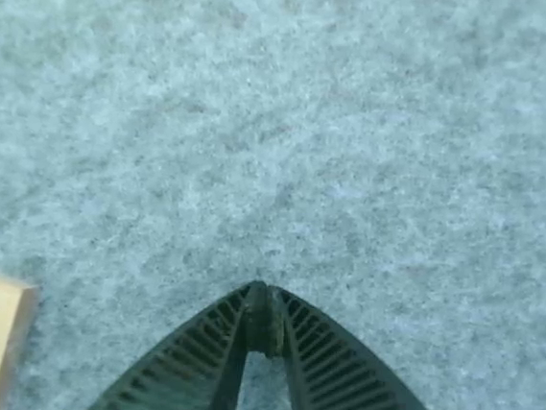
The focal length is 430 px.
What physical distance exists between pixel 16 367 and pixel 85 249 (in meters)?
0.040

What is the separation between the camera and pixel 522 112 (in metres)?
0.128

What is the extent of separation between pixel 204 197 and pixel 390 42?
2.98 inches

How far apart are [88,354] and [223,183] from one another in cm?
6.4

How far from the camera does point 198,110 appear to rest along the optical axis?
0.139 meters

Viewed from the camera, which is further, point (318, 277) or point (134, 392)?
point (318, 277)

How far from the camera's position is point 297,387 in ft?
0.286

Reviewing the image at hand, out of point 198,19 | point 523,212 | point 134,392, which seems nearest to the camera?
point 134,392

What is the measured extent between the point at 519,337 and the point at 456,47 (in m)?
0.089

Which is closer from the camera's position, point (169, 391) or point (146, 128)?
point (169, 391)

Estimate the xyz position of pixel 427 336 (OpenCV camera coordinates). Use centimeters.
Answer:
(4.4, 3.8, 12.2)

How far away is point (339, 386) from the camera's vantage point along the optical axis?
0.281ft

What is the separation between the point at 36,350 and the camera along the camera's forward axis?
0.435 feet

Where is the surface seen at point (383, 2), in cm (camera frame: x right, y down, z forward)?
(3.5, -6.5, 13.8)

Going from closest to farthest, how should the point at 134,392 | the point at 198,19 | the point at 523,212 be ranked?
1. the point at 134,392
2. the point at 523,212
3. the point at 198,19

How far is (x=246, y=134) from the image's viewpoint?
136 millimetres

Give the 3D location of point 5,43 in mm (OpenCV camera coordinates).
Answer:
(-89, -54, 150)

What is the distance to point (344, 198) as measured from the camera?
0.129m

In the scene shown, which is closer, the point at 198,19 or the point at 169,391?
the point at 169,391

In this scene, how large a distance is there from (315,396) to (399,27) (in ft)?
0.368

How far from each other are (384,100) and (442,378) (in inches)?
3.31

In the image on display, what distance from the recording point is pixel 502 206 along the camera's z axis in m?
0.124

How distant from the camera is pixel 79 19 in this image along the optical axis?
0.148 m
